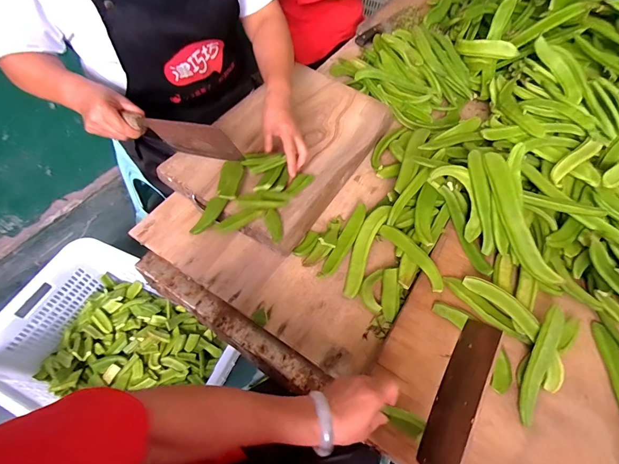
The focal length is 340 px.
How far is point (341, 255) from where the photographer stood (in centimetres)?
61.6

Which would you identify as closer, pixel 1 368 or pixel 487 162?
pixel 487 162

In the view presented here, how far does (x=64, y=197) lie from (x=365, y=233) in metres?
1.33

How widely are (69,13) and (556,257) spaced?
3.058 feet

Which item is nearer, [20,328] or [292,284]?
[292,284]

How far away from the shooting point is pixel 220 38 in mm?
657

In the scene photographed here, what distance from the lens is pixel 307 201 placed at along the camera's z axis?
0.63 m

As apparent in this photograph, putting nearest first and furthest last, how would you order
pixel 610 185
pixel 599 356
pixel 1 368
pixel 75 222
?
pixel 599 356
pixel 610 185
pixel 1 368
pixel 75 222

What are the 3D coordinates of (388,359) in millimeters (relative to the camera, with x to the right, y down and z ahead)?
(121, 194, 514)

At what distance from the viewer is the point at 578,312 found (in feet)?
1.87

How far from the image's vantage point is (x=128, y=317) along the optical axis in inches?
42.07

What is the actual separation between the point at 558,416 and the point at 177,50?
2.806 feet

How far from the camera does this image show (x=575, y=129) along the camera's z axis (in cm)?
73.5

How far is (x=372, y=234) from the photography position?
635 mm

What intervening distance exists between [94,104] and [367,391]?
58.9 centimetres

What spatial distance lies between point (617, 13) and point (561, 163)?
0.47 metres

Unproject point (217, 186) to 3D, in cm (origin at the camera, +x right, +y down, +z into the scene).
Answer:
(-17.3, -8.5, 63.4)

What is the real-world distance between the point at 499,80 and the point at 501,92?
0.06 metres

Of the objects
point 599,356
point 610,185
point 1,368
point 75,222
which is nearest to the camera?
point 599,356

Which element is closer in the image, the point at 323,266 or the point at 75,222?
the point at 323,266

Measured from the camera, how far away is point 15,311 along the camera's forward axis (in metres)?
0.94

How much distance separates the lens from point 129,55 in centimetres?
56.5

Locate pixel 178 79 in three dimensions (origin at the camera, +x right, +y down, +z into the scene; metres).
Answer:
(-0.249, -0.288, 0.643)
